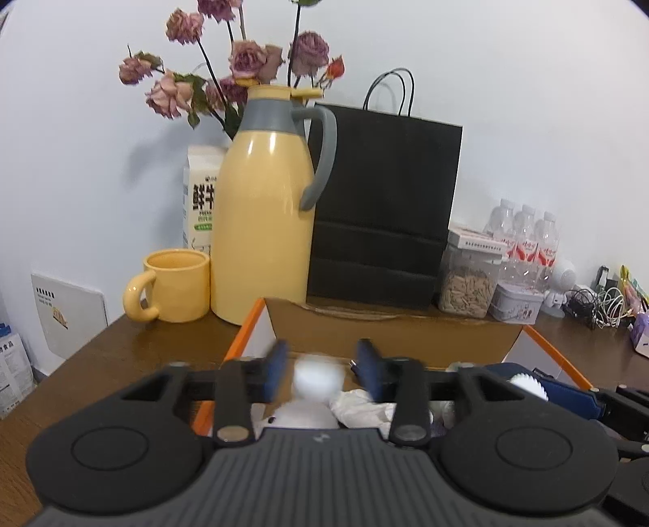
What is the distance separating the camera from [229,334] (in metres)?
0.369

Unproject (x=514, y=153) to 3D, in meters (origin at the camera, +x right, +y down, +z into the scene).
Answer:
(0.418, -0.256, 0.531)

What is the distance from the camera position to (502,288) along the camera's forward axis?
509 millimetres

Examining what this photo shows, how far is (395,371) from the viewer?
0.101 m

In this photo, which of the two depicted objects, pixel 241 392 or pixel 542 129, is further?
pixel 542 129

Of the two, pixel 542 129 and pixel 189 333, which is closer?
pixel 189 333

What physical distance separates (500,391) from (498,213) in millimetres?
603

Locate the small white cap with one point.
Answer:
(317, 377)

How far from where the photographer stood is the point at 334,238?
1.659ft

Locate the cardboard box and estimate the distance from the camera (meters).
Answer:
[390, 328], 0.325 meters

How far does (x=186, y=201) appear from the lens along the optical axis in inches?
17.06

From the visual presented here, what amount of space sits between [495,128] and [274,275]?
0.548m

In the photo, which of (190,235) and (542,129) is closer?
(190,235)

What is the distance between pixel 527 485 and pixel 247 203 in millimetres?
357

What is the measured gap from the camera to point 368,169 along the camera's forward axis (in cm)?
47.4

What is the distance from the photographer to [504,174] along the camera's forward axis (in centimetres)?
54.8

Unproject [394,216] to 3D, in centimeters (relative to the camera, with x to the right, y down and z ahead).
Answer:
(11.9, -9.1, 48.8)

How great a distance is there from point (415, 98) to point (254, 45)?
0.344 m

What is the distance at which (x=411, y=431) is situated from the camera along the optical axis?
0.060 metres
